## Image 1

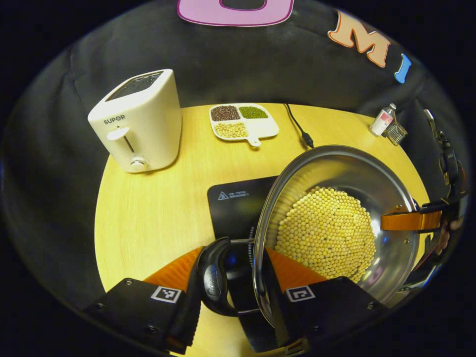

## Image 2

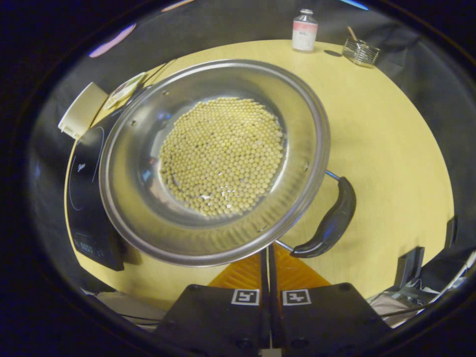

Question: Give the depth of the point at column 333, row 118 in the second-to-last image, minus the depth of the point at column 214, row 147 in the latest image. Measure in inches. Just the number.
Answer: 9.4

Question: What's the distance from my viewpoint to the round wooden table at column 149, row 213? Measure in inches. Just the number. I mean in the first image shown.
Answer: 8.8

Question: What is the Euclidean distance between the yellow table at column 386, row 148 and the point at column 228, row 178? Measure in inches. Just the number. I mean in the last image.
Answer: 9.3

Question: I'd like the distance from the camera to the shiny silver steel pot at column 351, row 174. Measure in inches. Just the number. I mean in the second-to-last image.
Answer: 7.5

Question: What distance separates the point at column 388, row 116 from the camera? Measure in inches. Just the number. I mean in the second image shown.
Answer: 6.5

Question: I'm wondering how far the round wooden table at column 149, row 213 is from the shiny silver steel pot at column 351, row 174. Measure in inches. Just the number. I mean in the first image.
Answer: 12.7

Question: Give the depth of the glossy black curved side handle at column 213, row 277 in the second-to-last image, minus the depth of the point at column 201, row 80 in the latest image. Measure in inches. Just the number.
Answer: -4.0

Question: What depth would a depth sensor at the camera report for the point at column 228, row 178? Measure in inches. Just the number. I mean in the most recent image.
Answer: 7.5

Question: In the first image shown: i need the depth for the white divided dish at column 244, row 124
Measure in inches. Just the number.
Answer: 13.5

